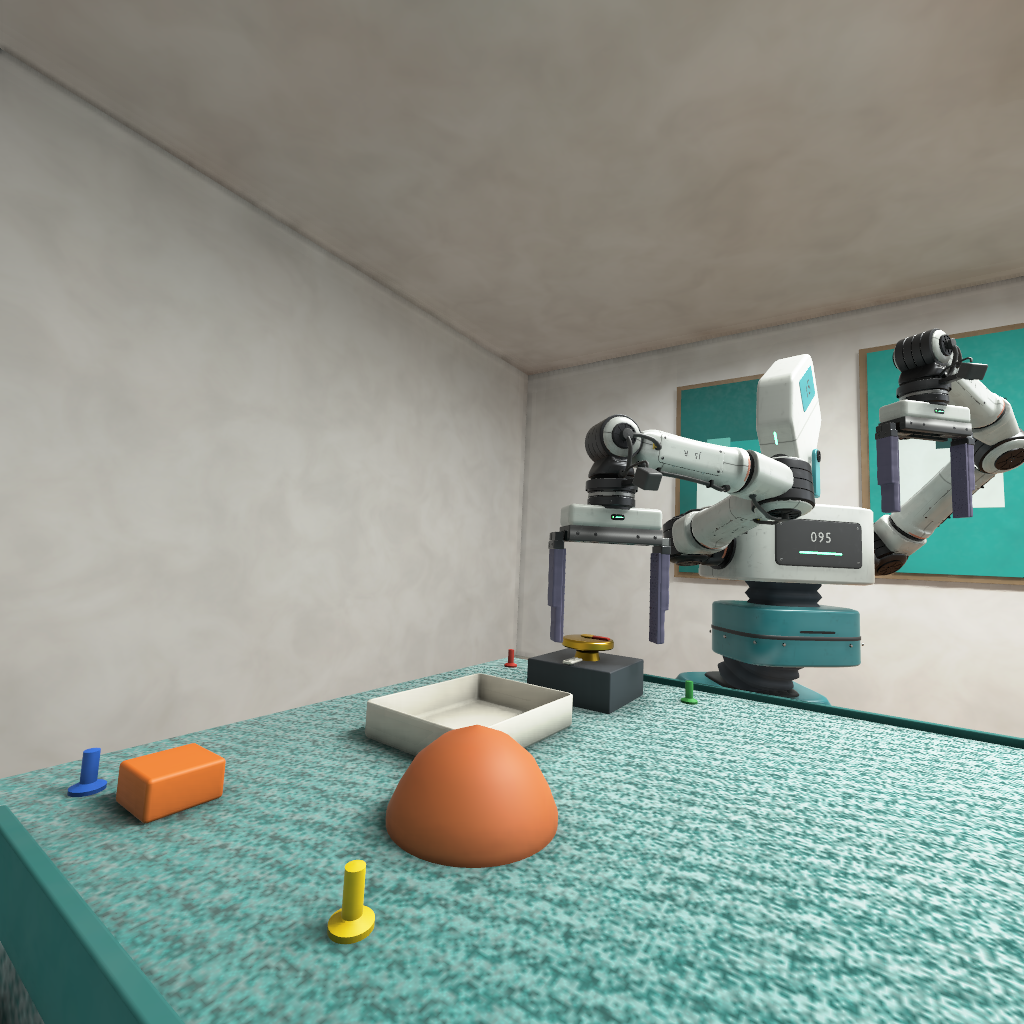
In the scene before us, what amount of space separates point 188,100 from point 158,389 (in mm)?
1282

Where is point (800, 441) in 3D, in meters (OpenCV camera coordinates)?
(0.597, -0.146, 1.029)

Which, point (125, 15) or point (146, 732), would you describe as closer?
point (125, 15)

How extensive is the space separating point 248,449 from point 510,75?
2.201 m

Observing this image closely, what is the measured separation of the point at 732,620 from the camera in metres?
1.057

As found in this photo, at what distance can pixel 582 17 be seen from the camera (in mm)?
1797

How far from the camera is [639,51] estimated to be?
6.255 ft

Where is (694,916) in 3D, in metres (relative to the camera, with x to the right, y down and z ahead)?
(0.096, 0.212, 0.261)

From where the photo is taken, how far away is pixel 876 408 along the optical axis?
348.7 cm

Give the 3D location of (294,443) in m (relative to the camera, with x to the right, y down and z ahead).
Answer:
(-1.331, -0.419, 3.046)

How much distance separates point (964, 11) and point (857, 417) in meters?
2.352

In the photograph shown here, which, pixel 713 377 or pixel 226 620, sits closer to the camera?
pixel 226 620

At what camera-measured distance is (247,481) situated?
9.200 feet

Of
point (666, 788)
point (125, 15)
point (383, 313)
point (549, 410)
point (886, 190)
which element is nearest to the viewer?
point (666, 788)

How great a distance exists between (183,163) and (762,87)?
276.1 cm

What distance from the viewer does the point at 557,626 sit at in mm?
632

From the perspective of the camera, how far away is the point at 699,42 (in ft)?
6.115

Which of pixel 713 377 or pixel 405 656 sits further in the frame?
pixel 713 377

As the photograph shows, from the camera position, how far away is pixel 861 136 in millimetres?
2231

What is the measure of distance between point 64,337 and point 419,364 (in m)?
2.199

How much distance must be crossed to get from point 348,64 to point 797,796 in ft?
9.000

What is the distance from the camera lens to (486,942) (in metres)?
0.237

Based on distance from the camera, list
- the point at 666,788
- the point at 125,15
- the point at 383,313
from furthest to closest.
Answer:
the point at 383,313 > the point at 125,15 > the point at 666,788
